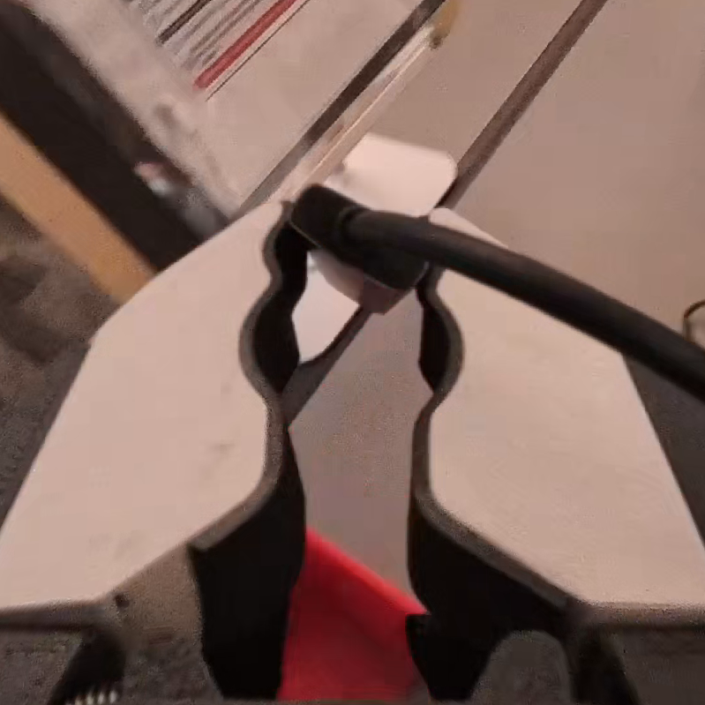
the point at 613,449-the point at 52,321 closer to camera	The point at 613,449.
the point at 168,71 vs the point at 690,641 closest	The point at 690,641.
the point at 280,575 distance from viewpoint	8.2 cm.
farther object (the point at 695,514 | the point at 474,65)	The point at 474,65.
line length the point at 52,321 to the point at 695,514	186.1 cm.
